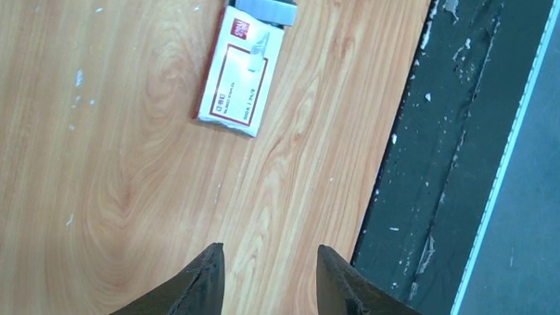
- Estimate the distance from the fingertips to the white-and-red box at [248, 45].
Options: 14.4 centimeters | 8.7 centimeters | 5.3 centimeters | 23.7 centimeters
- 14.4 centimeters
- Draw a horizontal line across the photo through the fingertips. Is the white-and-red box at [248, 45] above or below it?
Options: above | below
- above
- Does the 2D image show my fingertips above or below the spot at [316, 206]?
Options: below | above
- below
